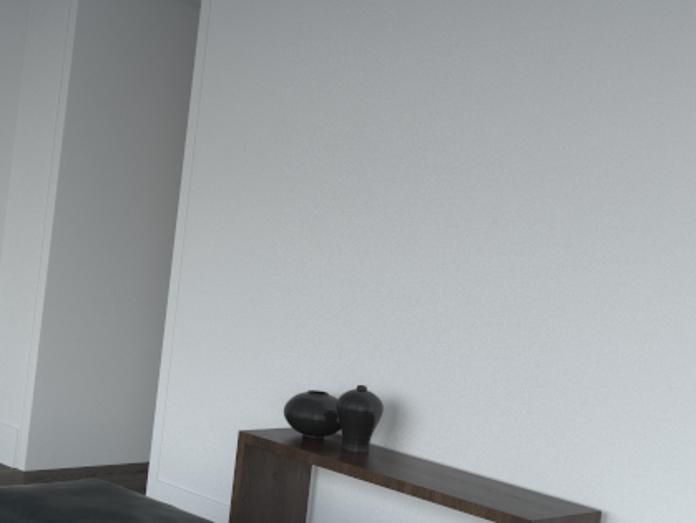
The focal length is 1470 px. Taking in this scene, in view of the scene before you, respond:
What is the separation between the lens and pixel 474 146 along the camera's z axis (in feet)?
17.7

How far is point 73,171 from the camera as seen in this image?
7.25 meters

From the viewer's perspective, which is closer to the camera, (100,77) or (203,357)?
(203,357)

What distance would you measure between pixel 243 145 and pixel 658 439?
2.28 m

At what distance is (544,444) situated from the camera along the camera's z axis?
5.13 metres

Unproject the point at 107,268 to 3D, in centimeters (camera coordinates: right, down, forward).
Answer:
(-122, 3, 747)

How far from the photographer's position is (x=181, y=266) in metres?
6.49

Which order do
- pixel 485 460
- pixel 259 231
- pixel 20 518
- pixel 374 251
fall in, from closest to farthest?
pixel 20 518 → pixel 485 460 → pixel 374 251 → pixel 259 231

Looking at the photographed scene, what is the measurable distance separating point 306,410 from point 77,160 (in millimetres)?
2359

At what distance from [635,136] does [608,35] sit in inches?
14.5

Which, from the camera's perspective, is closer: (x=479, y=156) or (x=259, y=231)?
(x=479, y=156)

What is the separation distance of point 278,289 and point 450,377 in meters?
0.97

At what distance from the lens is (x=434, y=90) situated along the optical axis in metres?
5.52

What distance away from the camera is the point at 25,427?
7.27m

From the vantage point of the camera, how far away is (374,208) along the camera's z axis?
225 inches

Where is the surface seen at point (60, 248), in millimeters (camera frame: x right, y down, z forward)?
(-1421, -66, 7253)

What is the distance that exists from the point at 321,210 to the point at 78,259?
6.24ft

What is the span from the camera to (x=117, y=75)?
7365 millimetres

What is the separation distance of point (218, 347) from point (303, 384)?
0.53 meters

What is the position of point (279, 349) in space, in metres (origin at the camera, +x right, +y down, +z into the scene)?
(-0.28, 0.36, 6.05)

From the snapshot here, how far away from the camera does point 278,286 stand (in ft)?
19.9

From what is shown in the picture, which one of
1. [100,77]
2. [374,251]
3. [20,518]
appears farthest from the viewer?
[100,77]

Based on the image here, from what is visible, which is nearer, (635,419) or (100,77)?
(635,419)
